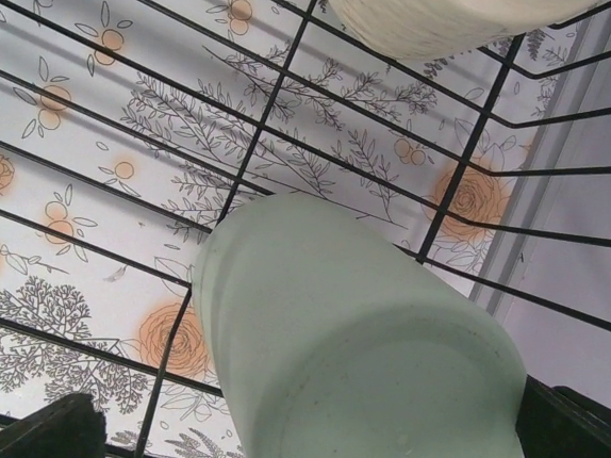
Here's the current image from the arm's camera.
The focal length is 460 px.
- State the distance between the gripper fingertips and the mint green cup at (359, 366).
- ~1.7 cm
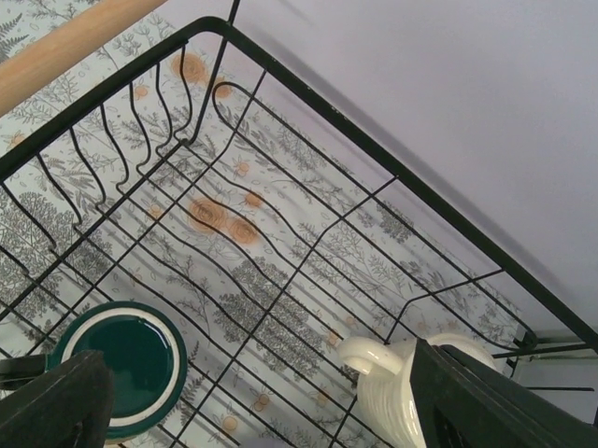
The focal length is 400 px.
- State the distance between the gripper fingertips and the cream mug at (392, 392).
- ~27.2 cm
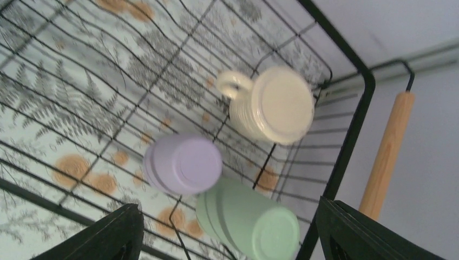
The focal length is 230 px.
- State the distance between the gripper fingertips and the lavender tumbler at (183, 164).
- ~13.3 cm
